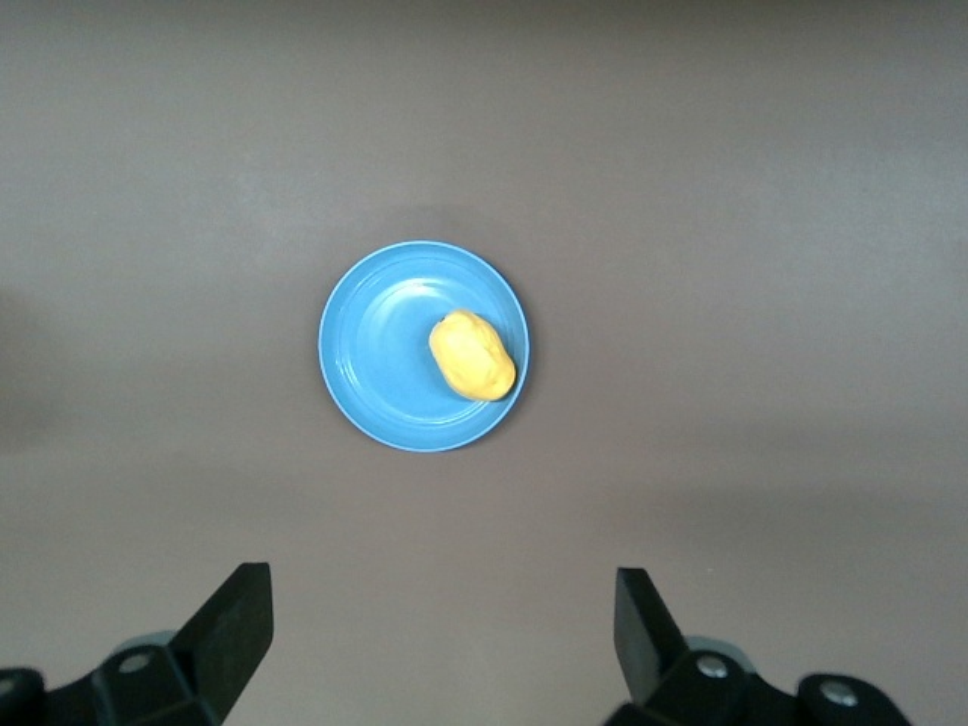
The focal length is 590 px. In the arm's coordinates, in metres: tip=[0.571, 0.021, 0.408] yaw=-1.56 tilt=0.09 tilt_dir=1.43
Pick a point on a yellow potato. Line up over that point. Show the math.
Yellow potato: at (475, 363)
Spot straight below the gripper: (508, 388)
Gap right in the picture ≈ -0.028 m
Gap up in the picture ≈ 0.023 m
Picture right, in the arm's axes = (cos(yaw), sin(yaw)) = (cos(-1.56), sin(-1.56)) = (0.011, -1.000)
Picture up, in the arm's axes = (-sin(yaw), cos(yaw)) = (1.000, 0.011)
Move = gap right × picture right + gap up × picture up = -0.028 × (0.011, -1.000) + 0.023 × (1.000, 0.011) = (0.023, 0.028) m
Target = tip + move = (0.571, 0.021) + (0.023, 0.028) = (0.594, 0.049) m
Distance to move = √(0.023² + 0.028²) = 0.036 m
Lined up already (within 0.02 m)? 0.036 ≥ 0.02, so no
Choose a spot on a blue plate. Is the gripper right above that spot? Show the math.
Blue plate: at (381, 313)
Spot straight below the gripper: (508, 388)
Gap right in the picture ≈ -0.121 m
Gap up in the picture ≈ 0.068 m
Picture right, in the arm's axes = (cos(yaw), sin(yaw)) = (cos(-1.56), sin(-1.56)) = (0.011, -1.000)
Picture up, in the arm's axes = (-sin(yaw), cos(yaw)) = (1.000, 0.011)
Move = gap right × picture right + gap up × picture up = -0.121 × (0.011, -1.000) + 0.068 × (1.000, 0.011) = (0.067, 0.122) m
Target = tip + move = (0.571, 0.021) + (0.067, 0.122) = (0.638, 0.143) m
Distance to move = √(0.067² + 0.122²) = 0.139 m
Lined up (within 0.02 m)? 0.139 ≥ 0.02, so no
